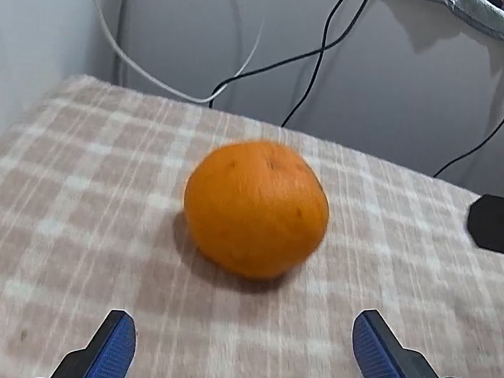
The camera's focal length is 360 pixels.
The orange seen at <256, 209> is approximately 0.066 meters in width.
Seen from the camera, the orange seen at <256, 209> lies at a depth of 0.154 meters.
